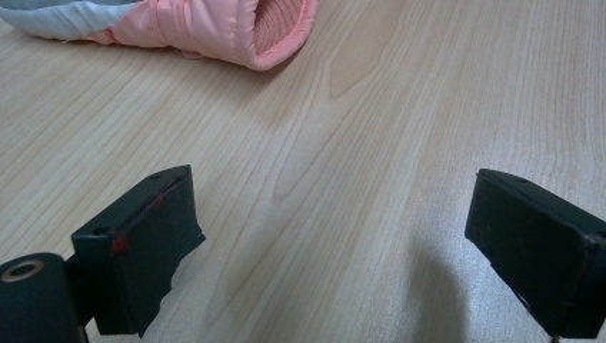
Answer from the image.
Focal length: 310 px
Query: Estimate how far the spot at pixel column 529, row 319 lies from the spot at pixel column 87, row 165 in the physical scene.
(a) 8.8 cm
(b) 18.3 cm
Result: b
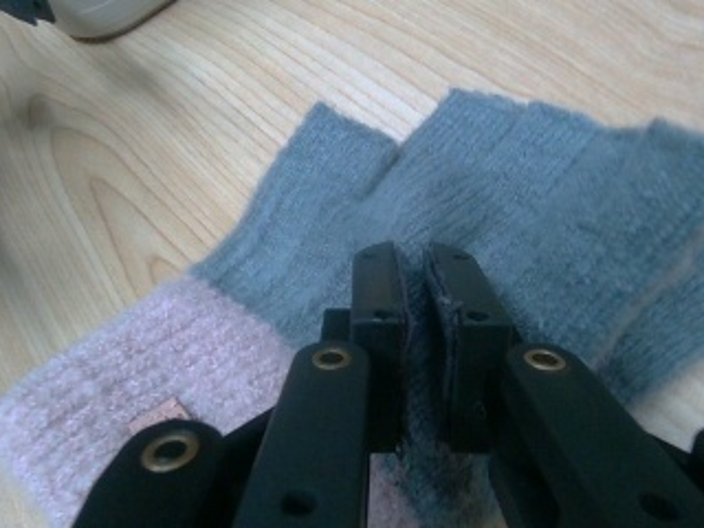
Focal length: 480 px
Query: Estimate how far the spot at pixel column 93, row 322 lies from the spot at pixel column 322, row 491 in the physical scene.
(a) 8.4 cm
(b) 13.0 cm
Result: b
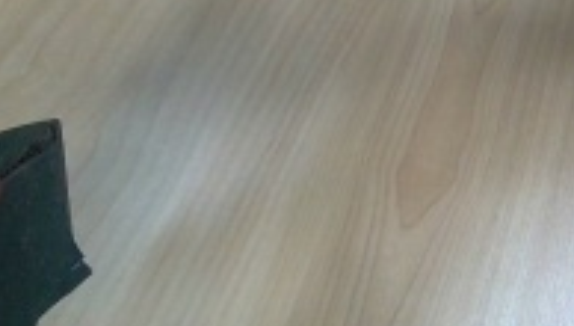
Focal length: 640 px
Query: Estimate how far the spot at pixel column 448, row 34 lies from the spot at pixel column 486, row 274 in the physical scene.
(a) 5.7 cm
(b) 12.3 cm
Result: b
